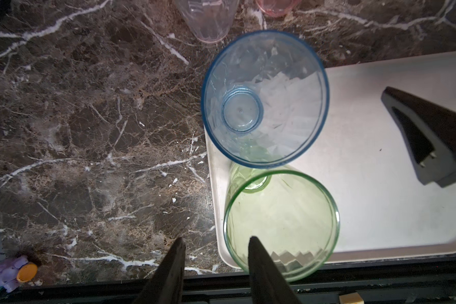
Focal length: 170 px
1. whats the distance to the tray at <372, 212> from the gripper fingers
300 mm
